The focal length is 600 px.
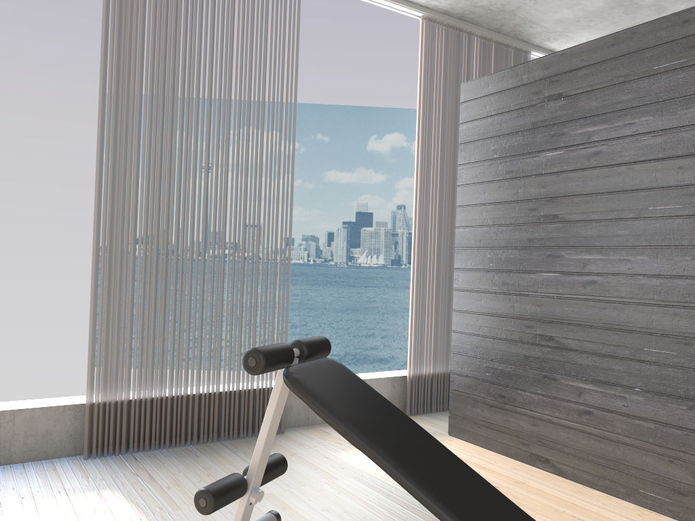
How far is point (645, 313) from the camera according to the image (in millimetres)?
2642

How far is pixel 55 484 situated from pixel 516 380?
7.51 feet

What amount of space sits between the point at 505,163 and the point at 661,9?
5.69 feet

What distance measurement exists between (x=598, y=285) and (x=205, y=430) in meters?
2.17

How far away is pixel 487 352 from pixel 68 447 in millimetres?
2256

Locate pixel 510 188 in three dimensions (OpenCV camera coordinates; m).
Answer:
(0.90, -0.39, 3.32)

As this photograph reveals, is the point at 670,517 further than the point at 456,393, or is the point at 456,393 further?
the point at 456,393

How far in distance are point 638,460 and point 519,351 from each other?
2.57 ft

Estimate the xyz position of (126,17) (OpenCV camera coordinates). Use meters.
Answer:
(-1.13, -1.25, 3.08)

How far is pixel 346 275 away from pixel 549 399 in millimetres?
29837

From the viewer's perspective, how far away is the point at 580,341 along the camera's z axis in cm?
291

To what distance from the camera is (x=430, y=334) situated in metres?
4.17

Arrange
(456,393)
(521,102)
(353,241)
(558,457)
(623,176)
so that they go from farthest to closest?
(353,241)
(456,393)
(521,102)
(558,457)
(623,176)

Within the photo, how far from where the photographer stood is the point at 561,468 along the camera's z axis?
2972mm

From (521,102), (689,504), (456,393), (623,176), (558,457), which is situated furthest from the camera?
(456,393)

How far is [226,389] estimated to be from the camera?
3.48 metres

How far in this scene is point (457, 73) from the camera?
427cm

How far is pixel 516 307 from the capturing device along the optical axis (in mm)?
3250

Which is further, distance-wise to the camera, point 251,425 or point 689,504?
point 251,425

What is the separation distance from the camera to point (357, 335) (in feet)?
108

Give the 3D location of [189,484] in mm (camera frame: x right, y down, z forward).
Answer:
(-707, 1001, 2695)

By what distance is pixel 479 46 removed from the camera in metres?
4.40

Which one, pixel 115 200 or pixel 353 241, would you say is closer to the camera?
pixel 115 200
